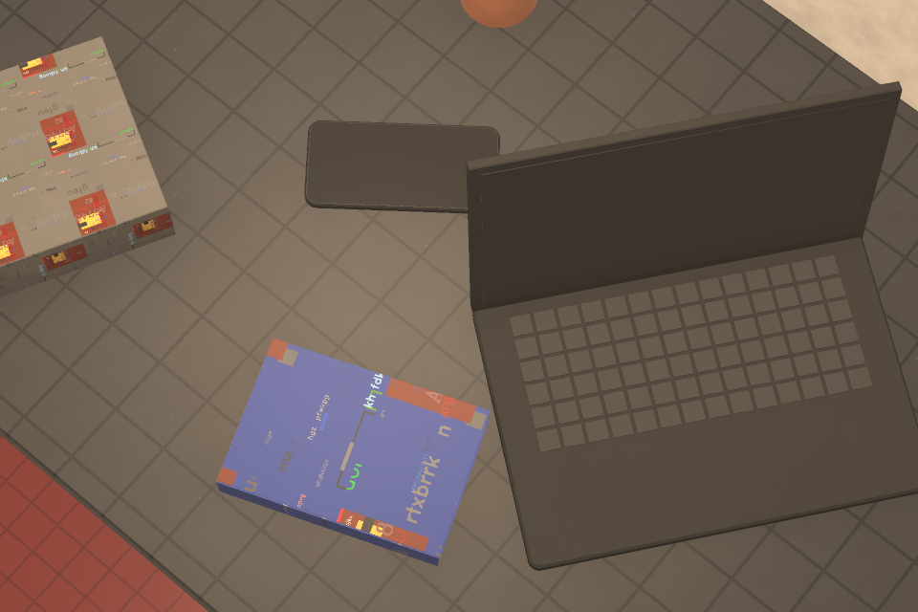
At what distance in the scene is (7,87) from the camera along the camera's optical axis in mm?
1616

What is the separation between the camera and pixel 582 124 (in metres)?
1.678

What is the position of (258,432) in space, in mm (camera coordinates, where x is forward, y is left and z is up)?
(1554, 151, -96)

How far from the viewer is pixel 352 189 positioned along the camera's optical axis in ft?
5.399

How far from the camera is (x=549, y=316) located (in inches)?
63.26

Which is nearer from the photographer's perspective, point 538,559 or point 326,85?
point 538,559

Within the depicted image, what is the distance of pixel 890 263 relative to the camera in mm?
1642

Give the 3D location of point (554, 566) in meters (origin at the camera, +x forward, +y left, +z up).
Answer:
(1.545, -0.071, -0.195)

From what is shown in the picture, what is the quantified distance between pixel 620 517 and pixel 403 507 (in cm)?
16.4

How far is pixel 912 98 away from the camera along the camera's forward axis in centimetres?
222.3

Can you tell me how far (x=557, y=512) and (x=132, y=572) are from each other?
104.3 cm

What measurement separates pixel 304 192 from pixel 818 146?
1.345ft

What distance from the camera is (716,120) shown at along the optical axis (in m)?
1.460

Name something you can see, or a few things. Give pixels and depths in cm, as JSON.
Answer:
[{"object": "phone", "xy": [393, 164], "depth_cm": 165.4}]

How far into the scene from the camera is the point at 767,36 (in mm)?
1710

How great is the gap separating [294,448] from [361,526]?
79 mm

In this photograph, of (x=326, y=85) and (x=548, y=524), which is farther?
(x=326, y=85)

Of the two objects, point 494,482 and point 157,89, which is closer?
point 494,482
